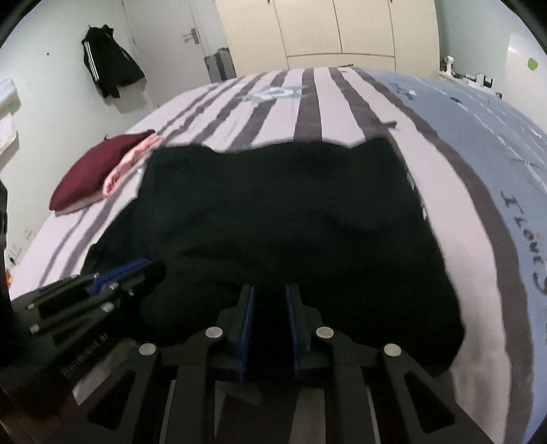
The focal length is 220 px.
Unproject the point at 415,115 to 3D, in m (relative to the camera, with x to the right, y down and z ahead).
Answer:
(0.267, -0.206, 0.320)

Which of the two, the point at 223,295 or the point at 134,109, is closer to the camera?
the point at 223,295

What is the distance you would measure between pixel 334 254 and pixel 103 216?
0.336 meters

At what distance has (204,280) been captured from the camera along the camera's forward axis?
0.131 m

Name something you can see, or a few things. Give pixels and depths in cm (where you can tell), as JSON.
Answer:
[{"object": "black jacket", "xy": [110, 61]}, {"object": "suitcase", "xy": [220, 63], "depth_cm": 138.0}, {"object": "striped bed cover", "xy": [341, 105], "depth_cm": 37.8}, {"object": "black garment", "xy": [278, 219], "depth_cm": 14.9}]

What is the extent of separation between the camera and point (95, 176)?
1.008 ft

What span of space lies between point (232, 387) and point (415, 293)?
0.392ft

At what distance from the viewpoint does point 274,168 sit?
18.4 cm

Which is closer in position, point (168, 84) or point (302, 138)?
point (302, 138)

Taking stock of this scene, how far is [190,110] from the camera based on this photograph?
59.2 centimetres

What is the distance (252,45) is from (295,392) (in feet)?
5.635

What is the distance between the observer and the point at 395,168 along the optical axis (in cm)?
15.8

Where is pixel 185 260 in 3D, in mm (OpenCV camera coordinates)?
(-61, 26, 143)

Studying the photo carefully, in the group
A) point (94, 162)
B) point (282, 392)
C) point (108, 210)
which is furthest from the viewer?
point (94, 162)

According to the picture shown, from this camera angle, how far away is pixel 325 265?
12.3 centimetres

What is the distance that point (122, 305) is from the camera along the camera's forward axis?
0.327ft

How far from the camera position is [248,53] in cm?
122.5

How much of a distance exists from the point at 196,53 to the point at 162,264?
7.687 ft
